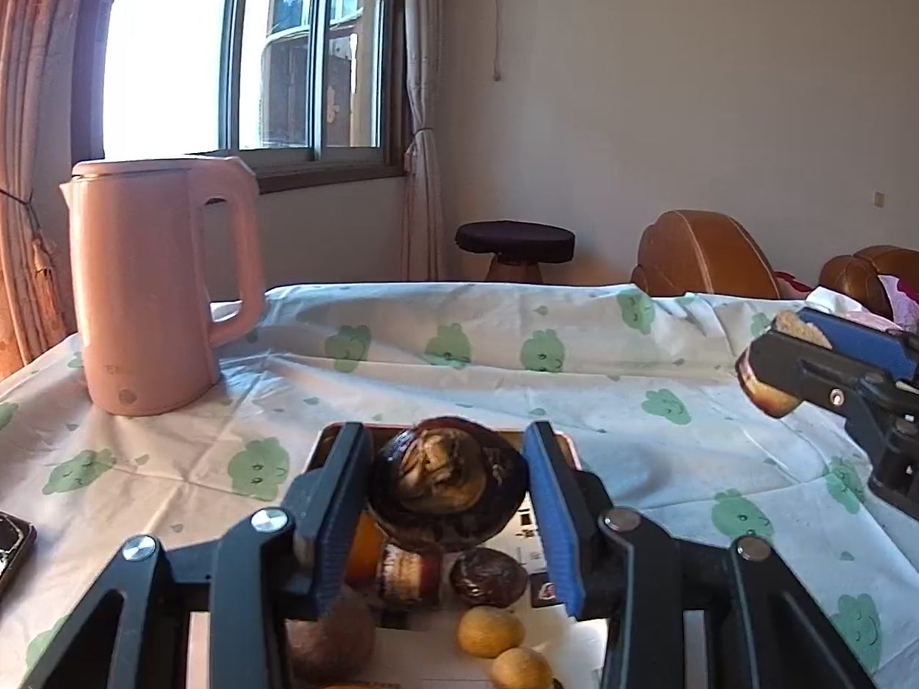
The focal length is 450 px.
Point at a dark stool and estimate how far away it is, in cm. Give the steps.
Location: (518, 245)
Opposite edges: (462, 249), (573, 254)
Apparent span = √((573 − 462)² + (254 − 249)²) = 111 px
Actual span ≈ 53.6 cm
Distance from the camera = focal length × actual span / apparent span = 450 × 53.6 / 111 = 217.3 cm
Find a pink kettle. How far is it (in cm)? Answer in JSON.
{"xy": [148, 329], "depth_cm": 31.6}
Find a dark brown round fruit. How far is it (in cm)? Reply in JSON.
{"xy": [449, 483], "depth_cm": 10.1}
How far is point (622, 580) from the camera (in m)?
0.064
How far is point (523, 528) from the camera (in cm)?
23.8
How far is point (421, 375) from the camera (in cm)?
40.1
